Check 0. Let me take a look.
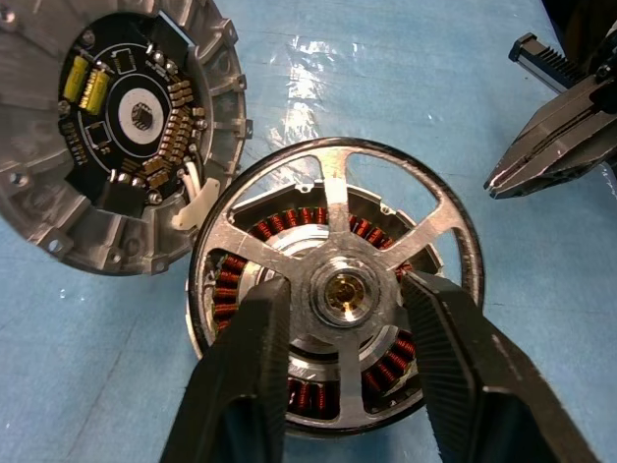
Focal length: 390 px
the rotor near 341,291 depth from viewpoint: 4 in
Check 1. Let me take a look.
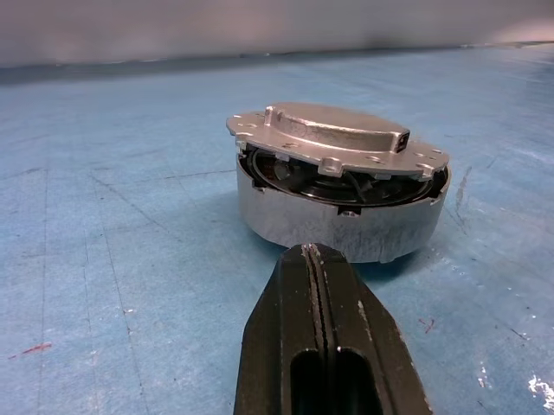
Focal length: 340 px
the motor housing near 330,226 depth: 5 in
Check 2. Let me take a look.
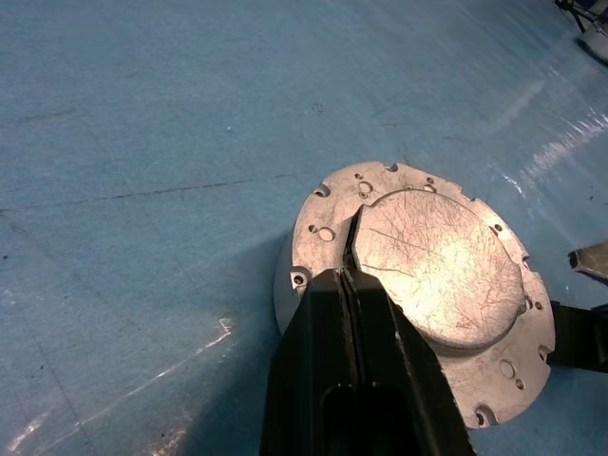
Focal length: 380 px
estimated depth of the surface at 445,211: 5 in
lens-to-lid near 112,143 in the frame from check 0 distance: 4 in
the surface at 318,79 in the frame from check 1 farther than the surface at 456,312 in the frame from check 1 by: 12 in
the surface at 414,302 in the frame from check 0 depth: 3 in
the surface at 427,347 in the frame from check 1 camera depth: 4 in
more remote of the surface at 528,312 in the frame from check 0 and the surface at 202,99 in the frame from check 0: the surface at 528,312 in the frame from check 0
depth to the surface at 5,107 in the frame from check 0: 3 in
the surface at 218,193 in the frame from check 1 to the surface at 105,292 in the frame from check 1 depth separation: 3 in
